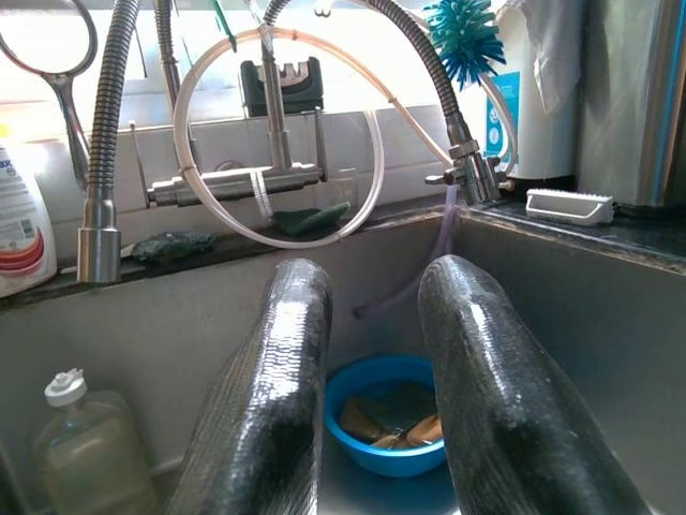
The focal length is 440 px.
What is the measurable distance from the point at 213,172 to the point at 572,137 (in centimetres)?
39.0

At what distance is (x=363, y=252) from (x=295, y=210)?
0.092m

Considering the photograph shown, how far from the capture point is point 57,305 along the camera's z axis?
0.382 metres

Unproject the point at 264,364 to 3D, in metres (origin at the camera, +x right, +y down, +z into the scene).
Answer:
(-0.012, 0.015, 0.061)

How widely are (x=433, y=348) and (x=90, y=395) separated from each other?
382 mm

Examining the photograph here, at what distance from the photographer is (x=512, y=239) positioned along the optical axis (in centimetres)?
44.7

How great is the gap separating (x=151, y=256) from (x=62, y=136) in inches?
5.74

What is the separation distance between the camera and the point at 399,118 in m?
0.528

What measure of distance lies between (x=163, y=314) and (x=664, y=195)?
490 mm

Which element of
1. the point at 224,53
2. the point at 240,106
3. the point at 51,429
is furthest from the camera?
the point at 240,106

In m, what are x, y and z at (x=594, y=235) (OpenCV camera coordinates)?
(0.218, -0.018, 0.379)

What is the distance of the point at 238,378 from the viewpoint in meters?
0.061

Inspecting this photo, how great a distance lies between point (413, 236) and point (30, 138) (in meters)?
0.407

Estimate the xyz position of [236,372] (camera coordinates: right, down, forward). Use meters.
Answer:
(-0.016, 0.017, 0.062)

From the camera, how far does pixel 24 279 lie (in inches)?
14.84

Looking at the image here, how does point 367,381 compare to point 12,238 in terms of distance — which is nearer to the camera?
point 12,238

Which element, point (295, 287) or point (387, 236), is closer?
point (295, 287)

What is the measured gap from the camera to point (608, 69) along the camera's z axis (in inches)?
16.36

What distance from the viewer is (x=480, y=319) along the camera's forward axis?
0.232 ft

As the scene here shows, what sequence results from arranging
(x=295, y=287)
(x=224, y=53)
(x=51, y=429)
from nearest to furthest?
(x=295, y=287) → (x=51, y=429) → (x=224, y=53)

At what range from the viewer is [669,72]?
376 mm

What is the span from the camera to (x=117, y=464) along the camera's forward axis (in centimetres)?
38.3

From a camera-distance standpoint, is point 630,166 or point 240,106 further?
point 240,106
